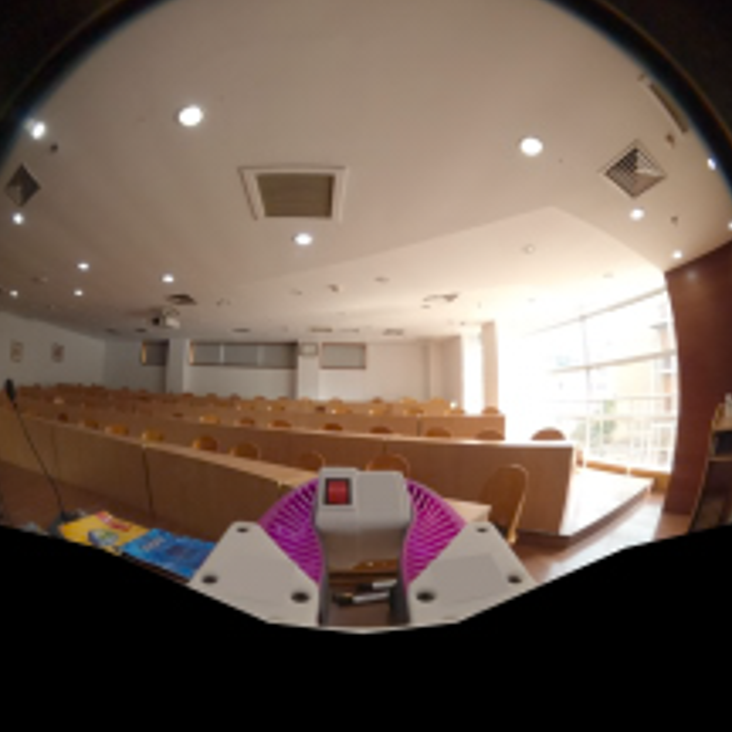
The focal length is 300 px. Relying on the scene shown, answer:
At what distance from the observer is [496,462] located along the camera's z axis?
2.24 meters

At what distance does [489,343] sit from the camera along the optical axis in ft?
18.34

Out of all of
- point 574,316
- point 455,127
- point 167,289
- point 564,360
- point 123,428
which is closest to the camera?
point 455,127

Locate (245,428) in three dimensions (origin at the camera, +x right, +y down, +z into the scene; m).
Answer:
(-1.432, 0.748, 3.283)

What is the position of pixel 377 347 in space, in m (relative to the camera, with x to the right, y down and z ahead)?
(0.294, -0.463, 7.336)

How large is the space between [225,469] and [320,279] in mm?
2006

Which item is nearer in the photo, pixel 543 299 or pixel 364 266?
pixel 364 266

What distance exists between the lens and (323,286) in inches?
123.56

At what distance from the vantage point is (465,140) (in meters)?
0.96

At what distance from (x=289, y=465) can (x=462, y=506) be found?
2187 mm

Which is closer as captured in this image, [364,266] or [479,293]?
[364,266]

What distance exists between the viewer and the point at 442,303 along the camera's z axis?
3.90m

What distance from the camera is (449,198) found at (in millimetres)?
1465

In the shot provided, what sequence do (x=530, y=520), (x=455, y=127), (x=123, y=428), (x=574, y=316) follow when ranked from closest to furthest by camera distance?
(x=455, y=127) < (x=530, y=520) < (x=123, y=428) < (x=574, y=316)

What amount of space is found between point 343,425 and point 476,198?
10.434 feet

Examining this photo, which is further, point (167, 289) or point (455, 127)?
point (167, 289)

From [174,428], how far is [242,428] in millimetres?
1147

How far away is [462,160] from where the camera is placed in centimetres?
111.9

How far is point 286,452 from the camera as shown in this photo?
3.10m

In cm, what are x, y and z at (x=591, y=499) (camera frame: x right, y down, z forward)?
(252.4, 149.7, 228.8)

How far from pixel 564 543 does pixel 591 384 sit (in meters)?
2.92

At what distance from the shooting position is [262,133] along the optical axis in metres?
0.91

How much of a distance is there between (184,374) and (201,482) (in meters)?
5.60
